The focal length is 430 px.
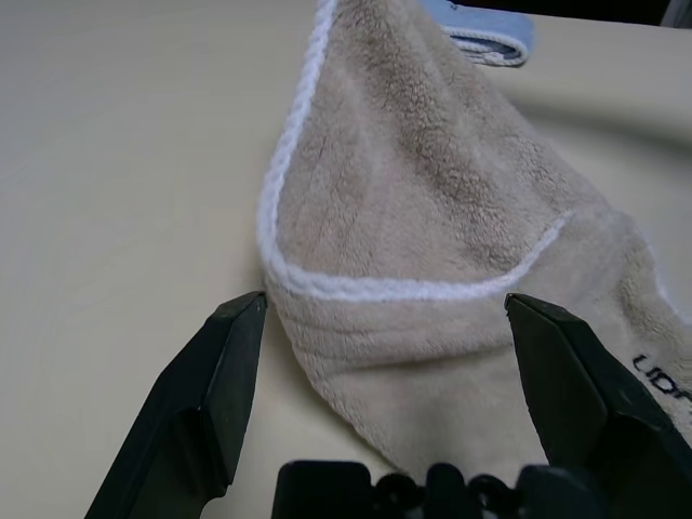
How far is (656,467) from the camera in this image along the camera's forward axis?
6.8cm

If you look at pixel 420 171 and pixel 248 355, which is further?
pixel 420 171

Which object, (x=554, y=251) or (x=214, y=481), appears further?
(x=554, y=251)

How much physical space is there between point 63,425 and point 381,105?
0.716ft

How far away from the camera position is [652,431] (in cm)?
6.9

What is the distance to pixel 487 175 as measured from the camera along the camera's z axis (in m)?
0.23

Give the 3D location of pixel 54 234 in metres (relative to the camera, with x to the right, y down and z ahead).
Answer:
(-0.174, -0.017, 0.246)

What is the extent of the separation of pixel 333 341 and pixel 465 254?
93 millimetres

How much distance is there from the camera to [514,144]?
0.24m

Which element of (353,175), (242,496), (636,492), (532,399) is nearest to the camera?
(636,492)

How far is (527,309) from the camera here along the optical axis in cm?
10.7

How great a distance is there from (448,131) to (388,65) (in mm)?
47

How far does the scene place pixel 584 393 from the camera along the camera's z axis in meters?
0.08

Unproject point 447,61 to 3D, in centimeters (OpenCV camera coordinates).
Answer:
(5.5, -11.3, 23.4)

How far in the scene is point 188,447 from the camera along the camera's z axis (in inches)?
2.94

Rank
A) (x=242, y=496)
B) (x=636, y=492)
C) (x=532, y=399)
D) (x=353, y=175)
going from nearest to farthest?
(x=636, y=492) < (x=532, y=399) < (x=242, y=496) < (x=353, y=175)

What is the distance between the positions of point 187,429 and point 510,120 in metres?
0.24

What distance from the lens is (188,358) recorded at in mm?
84

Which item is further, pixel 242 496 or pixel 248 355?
pixel 242 496

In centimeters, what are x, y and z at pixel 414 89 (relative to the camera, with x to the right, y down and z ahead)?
(3.5, -9.3, 22.4)

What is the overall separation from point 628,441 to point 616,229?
176 millimetres

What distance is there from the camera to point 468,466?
163mm

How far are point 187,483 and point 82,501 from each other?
0.414 ft
